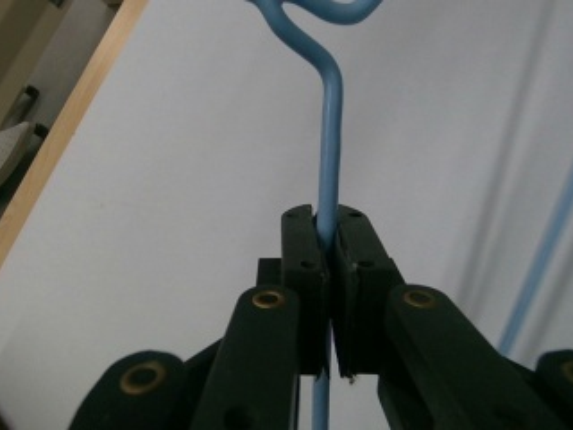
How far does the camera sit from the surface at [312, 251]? approximately 8.6 centimeters
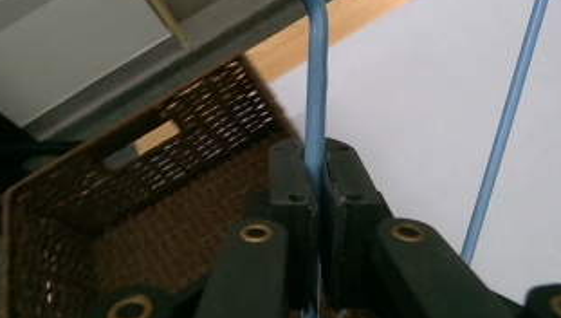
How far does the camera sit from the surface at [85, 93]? approximately 146.3 centimeters
